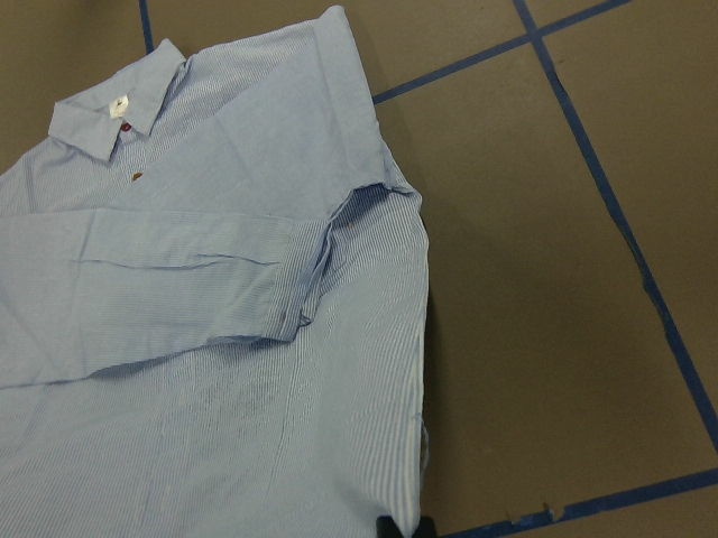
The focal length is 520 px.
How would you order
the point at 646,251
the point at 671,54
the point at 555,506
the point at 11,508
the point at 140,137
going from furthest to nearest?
the point at 140,137 → the point at 11,508 → the point at 671,54 → the point at 646,251 → the point at 555,506

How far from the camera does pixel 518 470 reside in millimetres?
397

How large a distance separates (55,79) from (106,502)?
19.99 inches

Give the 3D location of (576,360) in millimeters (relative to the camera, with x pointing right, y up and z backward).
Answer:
(169, -73, -407)

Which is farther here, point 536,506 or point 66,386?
point 66,386

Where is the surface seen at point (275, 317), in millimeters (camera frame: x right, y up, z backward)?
(-78, -46, -475)

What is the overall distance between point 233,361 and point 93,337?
159 mm

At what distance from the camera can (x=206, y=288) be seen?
506mm

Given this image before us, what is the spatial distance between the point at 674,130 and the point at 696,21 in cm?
10.7

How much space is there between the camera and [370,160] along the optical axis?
0.478 m

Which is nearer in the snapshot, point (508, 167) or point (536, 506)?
point (536, 506)

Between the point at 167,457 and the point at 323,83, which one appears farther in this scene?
the point at 323,83

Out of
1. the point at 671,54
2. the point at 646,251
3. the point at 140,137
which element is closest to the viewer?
the point at 646,251

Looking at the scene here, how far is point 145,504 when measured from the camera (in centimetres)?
45.0

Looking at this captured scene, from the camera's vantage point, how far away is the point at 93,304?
1.748 ft

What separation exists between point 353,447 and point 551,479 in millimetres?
236

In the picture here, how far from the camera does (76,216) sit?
57.0 cm

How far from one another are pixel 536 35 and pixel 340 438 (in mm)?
424

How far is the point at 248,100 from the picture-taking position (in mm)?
555

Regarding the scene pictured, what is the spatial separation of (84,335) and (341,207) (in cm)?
29.4

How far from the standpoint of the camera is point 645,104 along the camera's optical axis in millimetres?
443

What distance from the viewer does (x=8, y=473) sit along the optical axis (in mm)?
507

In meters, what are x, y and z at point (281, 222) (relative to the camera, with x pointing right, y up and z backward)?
(-0.077, 0.043, -0.501)
